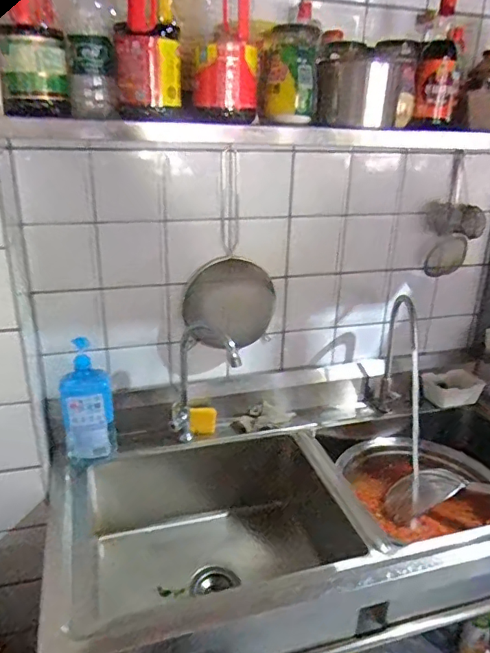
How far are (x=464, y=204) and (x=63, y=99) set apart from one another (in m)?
1.002

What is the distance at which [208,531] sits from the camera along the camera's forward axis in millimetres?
1292

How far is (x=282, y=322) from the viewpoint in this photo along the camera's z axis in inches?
52.75

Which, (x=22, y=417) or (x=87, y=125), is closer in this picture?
(x=87, y=125)

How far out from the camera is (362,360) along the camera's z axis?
4.757ft

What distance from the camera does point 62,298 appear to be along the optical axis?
3.792ft

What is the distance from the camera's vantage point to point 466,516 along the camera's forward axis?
48.49 inches

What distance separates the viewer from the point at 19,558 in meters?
1.209

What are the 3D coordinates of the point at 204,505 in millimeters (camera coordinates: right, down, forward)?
(-108, 482, 1362)

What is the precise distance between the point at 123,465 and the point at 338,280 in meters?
0.742

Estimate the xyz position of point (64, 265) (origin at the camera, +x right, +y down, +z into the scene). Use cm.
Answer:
(-40.2, -13.7, 112.8)

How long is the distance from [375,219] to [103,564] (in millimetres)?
1064

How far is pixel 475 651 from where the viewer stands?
151.5 centimetres

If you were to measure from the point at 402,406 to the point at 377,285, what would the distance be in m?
0.342

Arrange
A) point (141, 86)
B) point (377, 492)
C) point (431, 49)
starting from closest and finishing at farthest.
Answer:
point (141, 86) → point (431, 49) → point (377, 492)

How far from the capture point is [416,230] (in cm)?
134.9

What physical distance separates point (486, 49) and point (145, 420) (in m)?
1.196

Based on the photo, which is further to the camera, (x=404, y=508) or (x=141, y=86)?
(x=404, y=508)

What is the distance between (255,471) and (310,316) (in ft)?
1.536

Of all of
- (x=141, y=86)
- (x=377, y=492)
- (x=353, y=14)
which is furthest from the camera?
(x=377, y=492)

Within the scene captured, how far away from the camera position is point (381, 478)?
4.370 ft

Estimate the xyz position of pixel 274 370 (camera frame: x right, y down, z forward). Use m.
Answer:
(0.079, 0.120, 1.373)

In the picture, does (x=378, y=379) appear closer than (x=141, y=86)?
No
